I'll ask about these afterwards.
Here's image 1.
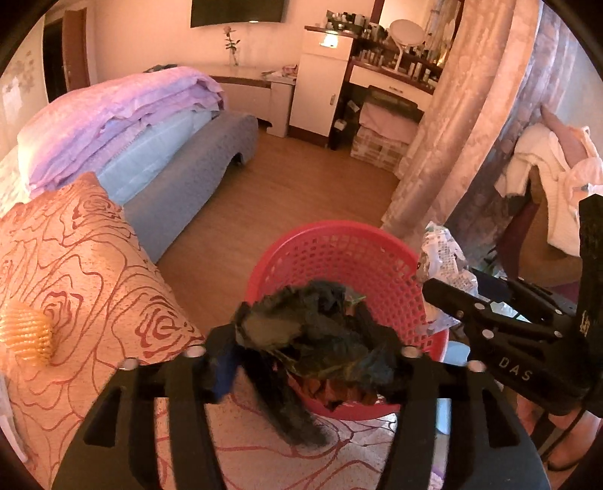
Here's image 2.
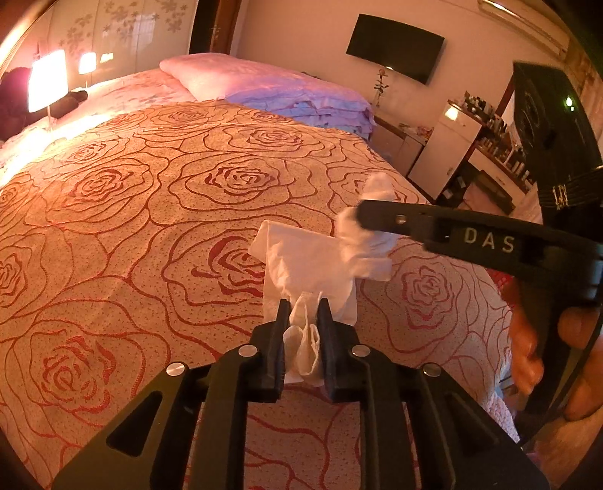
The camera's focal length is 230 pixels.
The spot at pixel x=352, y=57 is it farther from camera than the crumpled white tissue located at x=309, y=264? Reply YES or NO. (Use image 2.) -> YES.
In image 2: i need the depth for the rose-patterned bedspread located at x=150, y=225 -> 14.3 centimetres.
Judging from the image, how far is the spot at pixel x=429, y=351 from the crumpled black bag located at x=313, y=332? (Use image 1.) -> 18.2 centimetres.
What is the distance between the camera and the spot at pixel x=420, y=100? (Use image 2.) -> 149.7 centimetres.
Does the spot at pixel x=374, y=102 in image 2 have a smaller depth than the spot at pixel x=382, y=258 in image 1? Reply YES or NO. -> NO.
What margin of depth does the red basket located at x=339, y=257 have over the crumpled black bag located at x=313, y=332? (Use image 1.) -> 19.7 centimetres.
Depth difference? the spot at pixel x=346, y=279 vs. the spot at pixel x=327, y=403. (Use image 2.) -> 3.9 centimetres.
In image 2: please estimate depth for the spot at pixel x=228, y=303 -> 12.6 centimetres.
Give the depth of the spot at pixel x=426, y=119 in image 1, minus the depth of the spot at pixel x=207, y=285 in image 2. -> 75.0 centimetres.
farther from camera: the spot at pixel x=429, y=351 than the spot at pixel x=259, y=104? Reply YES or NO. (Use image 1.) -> NO.
